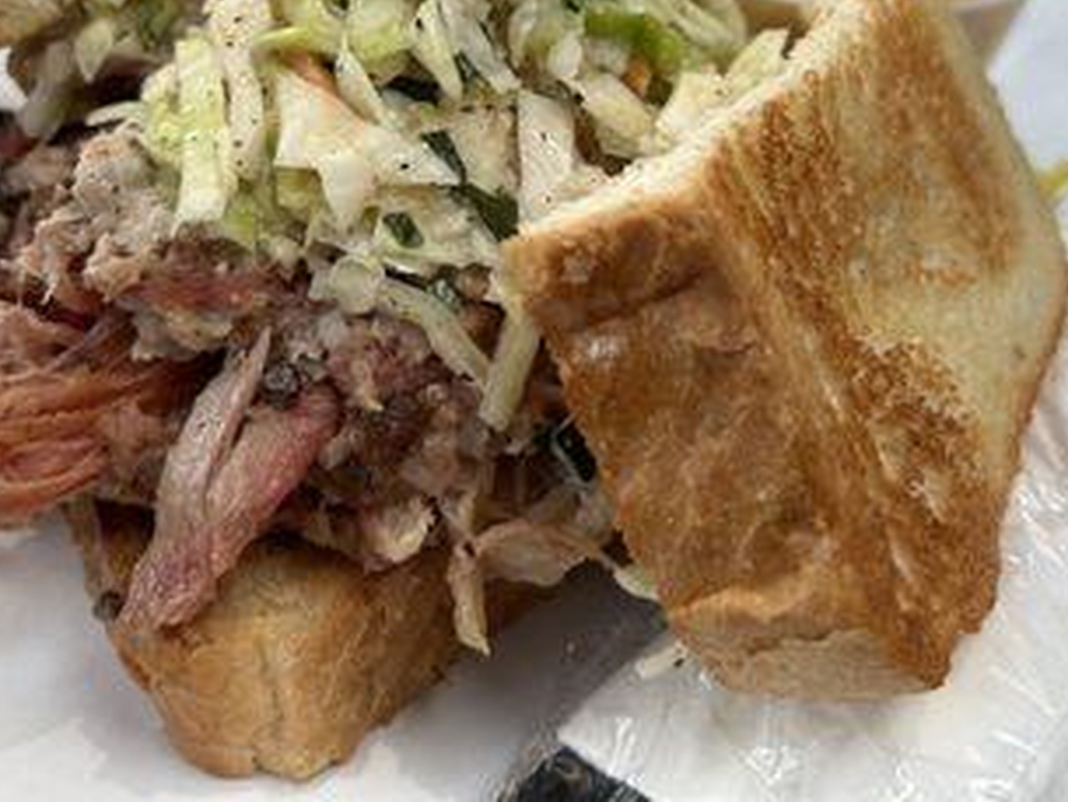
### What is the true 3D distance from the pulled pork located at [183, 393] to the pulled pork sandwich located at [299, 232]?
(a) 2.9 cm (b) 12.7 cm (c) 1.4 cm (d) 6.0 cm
(a) 2.9 cm

